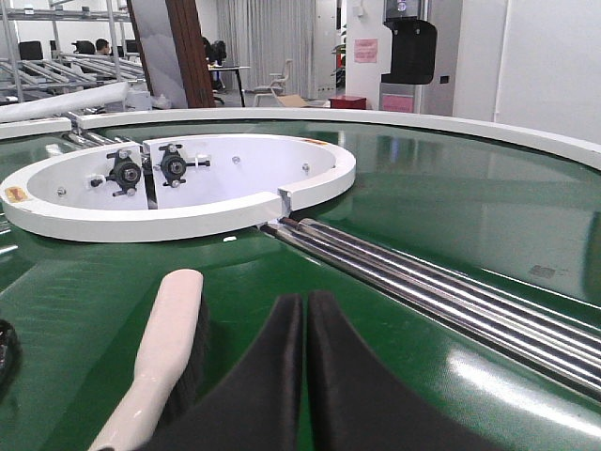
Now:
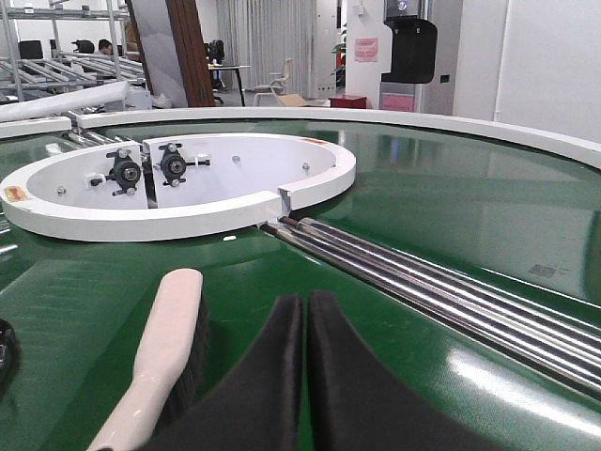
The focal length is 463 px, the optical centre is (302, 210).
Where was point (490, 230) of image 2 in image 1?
[490, 231]
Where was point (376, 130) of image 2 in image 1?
[375, 130]
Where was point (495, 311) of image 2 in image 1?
[494, 311]
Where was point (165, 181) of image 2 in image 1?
[165, 182]
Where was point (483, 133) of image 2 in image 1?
[482, 134]
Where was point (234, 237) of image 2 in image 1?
[234, 237]
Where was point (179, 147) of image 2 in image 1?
[179, 147]
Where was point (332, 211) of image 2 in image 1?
[332, 212]
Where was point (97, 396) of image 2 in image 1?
[97, 396]
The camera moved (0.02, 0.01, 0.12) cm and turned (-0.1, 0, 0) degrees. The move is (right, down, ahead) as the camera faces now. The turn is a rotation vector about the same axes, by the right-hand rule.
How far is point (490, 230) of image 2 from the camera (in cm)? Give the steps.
Same point in image 1: (490, 231)
Lens distortion: small
With the camera's turn undone = (490, 231) rotated by (0.1, 0, 0) degrees = (490, 230)
Disparity in x = 490 - 490 = 0 px, too small to triangulate
Depth ≈ 65.8 cm
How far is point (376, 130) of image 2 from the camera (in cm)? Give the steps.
Same point in image 1: (375, 130)
Lens distortion: small
With the camera's turn undone = (375, 130) rotated by (0.1, 0, 0) degrees = (375, 129)
Disparity in x = 375 - 376 = -1 px, too small to triangulate
Depth ≈ 142.1 cm
